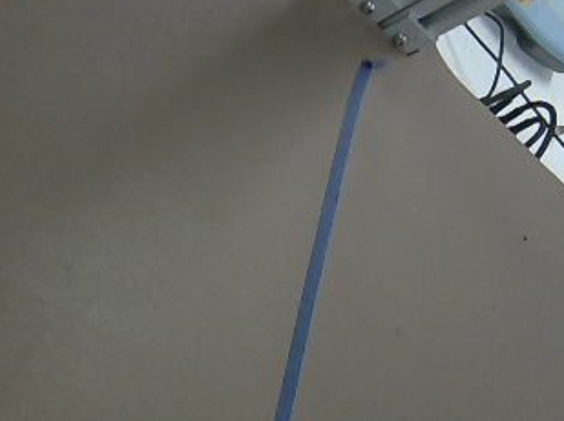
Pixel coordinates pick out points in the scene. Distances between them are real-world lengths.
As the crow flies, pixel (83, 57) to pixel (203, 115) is 2.8 in.
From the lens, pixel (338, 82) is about 20.9 in away.
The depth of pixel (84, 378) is 13.6 in.
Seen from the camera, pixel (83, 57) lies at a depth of 15.5 in.
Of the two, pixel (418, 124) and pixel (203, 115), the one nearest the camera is pixel (203, 115).
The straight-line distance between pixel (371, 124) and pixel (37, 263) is 10.3 in.
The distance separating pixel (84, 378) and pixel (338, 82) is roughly 10.3 in.
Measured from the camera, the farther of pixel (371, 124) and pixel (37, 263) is pixel (371, 124).
